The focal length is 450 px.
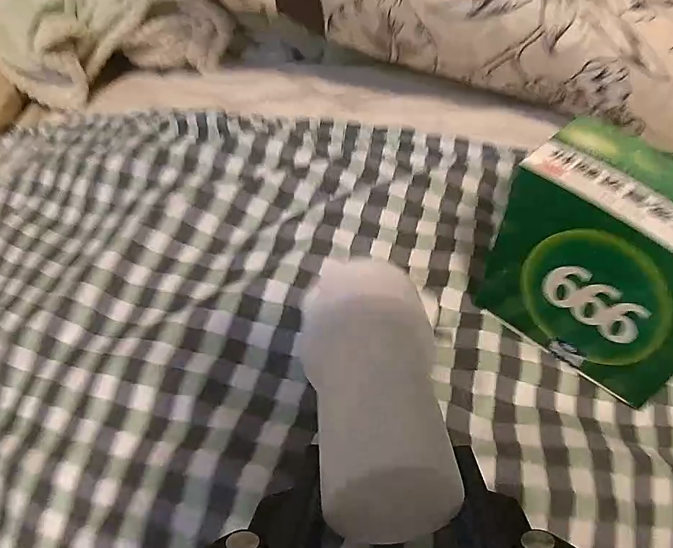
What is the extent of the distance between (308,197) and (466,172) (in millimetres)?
93

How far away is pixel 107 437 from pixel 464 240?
0.590 feet

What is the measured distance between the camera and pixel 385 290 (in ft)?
0.421

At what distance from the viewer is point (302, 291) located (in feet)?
0.615

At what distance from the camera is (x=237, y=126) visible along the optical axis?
0.282 metres

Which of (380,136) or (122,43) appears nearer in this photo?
(380,136)

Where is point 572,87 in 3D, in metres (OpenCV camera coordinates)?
(0.169, -0.147, 0.280)

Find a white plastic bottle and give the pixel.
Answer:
(375,400)

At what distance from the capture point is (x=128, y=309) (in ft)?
0.617

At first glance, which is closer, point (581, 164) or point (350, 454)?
point (350, 454)

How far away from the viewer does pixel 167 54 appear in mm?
414

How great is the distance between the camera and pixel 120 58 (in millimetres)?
436

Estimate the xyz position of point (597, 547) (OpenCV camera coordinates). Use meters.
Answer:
(0.085, 0.088, 0.107)

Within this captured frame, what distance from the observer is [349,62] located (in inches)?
16.55

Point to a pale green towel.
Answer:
(65, 16)

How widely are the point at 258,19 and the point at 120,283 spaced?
1.086 ft

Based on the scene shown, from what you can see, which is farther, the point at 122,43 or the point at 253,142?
the point at 122,43

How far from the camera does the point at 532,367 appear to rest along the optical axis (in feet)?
0.535

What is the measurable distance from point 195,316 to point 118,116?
9.83 inches

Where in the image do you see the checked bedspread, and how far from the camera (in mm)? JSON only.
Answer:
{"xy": [78, 358], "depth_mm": 169}
